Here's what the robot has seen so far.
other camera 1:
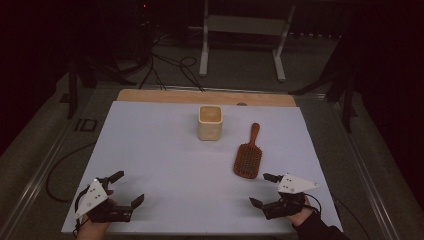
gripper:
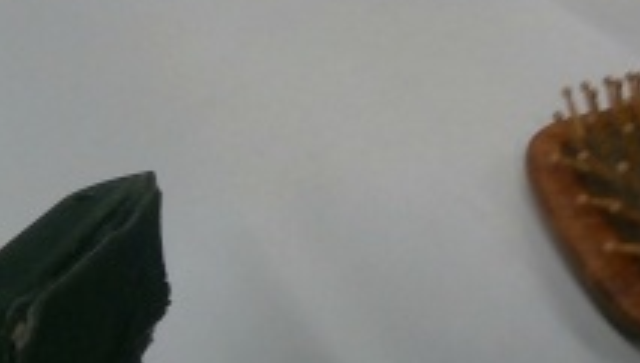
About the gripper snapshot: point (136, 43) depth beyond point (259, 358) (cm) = 10
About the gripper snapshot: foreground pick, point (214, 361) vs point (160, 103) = point (214, 361)
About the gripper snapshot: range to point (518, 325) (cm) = 18
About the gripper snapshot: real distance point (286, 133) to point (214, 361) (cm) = 9
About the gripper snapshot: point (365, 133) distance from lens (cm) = 23
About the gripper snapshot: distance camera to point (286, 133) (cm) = 23
